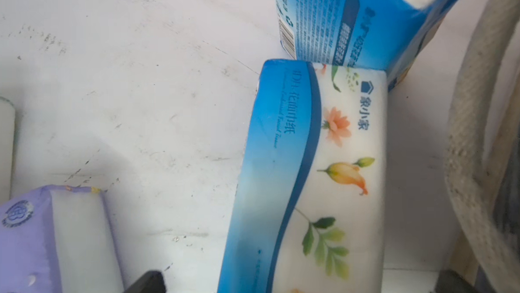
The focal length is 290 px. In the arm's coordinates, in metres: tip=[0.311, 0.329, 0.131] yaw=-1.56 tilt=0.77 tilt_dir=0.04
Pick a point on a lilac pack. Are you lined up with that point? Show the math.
Lilac pack: at (2, 284)
Going straight down, the gripper lands at: (302, 282)
Error right in the picture ≈ -0.157 m
Error up in the picture ≈ -0.009 m
Picture right, in the arm's axes = (cos(yaw), sin(yaw)) = (cos(-1.56), sin(-1.56)) = (0.011, -1.000)
Picture up, in the arm's axes = (-sin(yaw), cos(yaw)) = (1.000, 0.011)
Move = error right × picture right + error up × picture up = -0.157 × (0.011, -1.000) + (-0.009) × (1.000, 0.011) = (-0.011, 0.157) m
Goal = tip + move = (0.311, 0.329) + (-0.011, 0.157) = (0.300, 0.486) m
Distance to move = √((-0.011)² + 0.157²) = 0.157 m
Lined up (within 0.02 m)? 0.157 ≥ 0.02, so no
